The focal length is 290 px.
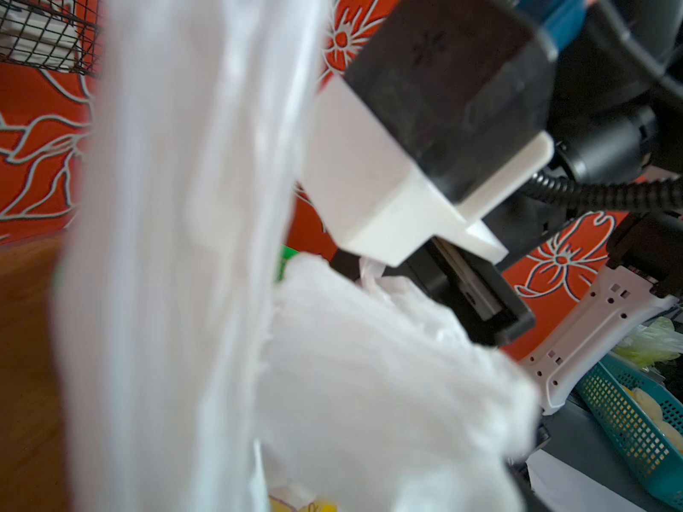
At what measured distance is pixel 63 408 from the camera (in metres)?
0.298

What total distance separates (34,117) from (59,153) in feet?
0.188

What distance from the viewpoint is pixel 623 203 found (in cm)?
9.3

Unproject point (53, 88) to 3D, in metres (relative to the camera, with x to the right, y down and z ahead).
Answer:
(-0.400, -0.218, 0.398)

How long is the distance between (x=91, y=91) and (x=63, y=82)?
38mm

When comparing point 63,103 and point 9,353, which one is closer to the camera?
point 9,353

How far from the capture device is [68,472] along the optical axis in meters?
0.264

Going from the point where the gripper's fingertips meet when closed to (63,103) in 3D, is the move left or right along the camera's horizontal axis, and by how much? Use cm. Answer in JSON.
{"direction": "left", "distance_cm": 40.5}

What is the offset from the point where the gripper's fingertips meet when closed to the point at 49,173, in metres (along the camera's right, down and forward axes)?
(-0.447, -0.166, 0.344)

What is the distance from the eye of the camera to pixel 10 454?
0.259m

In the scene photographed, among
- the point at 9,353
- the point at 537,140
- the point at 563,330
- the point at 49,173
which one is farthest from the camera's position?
the point at 49,173

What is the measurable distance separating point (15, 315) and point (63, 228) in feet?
0.647

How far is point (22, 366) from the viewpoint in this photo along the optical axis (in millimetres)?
310

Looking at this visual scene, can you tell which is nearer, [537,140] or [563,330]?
[537,140]

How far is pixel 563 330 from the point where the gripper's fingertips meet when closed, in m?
0.425

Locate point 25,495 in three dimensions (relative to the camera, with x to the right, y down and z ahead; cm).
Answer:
(-25.8, 18.3, 24.4)

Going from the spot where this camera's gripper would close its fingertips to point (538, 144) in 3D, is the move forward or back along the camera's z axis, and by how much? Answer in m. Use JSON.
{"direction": "back", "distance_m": 0.035}

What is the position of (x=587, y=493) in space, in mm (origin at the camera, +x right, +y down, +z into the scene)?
(418, 379, 490)

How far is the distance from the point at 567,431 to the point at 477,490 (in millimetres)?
763

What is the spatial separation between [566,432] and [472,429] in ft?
2.483

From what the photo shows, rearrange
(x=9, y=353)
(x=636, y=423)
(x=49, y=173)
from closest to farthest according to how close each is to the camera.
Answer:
(x=9, y=353), (x=49, y=173), (x=636, y=423)

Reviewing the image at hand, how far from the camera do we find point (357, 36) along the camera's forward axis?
57.1cm

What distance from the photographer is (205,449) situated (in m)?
0.063

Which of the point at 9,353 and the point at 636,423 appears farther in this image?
the point at 636,423

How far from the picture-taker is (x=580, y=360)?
1.218 ft

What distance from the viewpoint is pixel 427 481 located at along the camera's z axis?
0.062m

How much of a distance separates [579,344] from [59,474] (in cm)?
57.3
